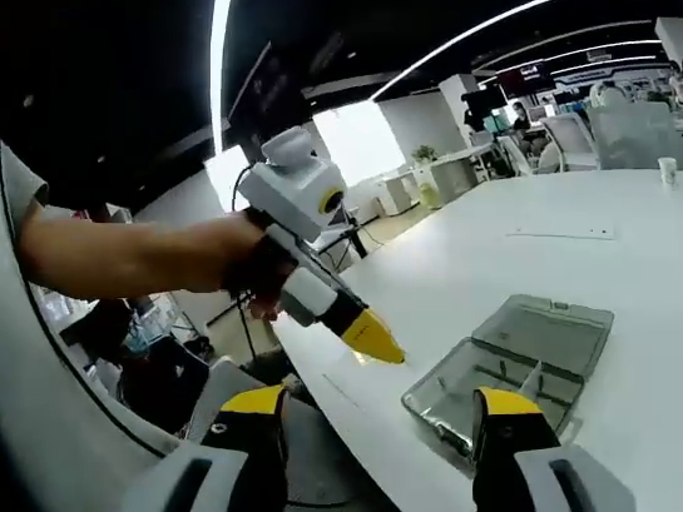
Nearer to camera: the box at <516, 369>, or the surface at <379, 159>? The box at <516, 369>
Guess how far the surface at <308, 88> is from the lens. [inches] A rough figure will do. About 144 inches
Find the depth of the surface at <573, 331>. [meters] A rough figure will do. About 0.21 meters
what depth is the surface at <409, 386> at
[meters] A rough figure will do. About 0.32 meters
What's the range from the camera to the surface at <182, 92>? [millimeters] About 2080 millimeters
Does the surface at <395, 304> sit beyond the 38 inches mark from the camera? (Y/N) N
